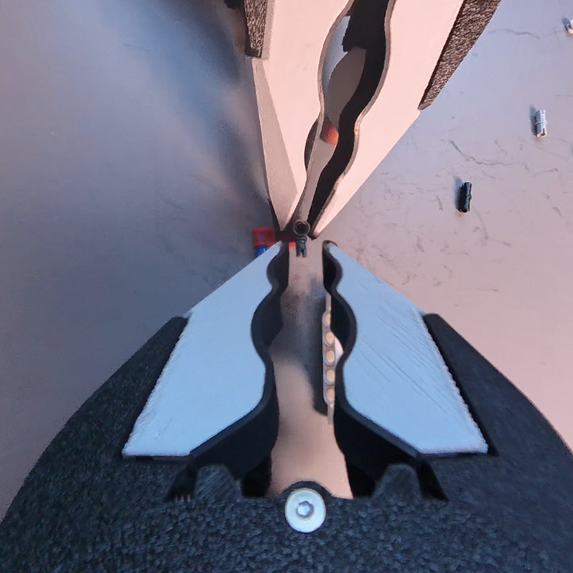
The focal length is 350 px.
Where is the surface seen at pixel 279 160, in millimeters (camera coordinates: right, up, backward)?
(-2, 47, -131)

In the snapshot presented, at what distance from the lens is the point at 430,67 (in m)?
0.122

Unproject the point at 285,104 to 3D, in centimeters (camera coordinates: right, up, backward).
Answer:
(0.0, 6.2, -11.9)

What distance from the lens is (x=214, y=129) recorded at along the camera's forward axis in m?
0.167

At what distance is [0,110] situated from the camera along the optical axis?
0.493 ft

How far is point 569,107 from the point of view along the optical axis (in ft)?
0.711

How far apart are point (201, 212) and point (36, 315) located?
7.4cm

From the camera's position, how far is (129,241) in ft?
0.497

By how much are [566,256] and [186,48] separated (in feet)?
0.765

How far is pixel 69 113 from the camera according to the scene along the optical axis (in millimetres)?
156

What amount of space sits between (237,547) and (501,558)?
0.116ft

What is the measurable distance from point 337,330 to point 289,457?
0.229ft

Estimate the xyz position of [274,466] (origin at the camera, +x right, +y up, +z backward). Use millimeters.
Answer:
(-4, -73, -147)

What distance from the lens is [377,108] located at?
0.412ft

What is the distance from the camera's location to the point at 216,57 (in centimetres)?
17.3

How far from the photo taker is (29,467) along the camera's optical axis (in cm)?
13.2
